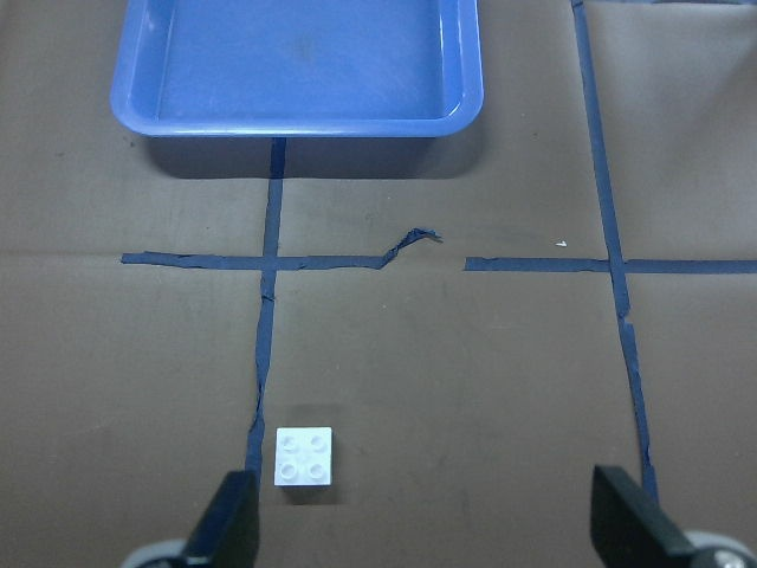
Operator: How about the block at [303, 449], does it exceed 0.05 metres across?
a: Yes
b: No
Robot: b
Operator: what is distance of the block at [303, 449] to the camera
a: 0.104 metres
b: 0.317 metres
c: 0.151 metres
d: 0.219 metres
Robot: b
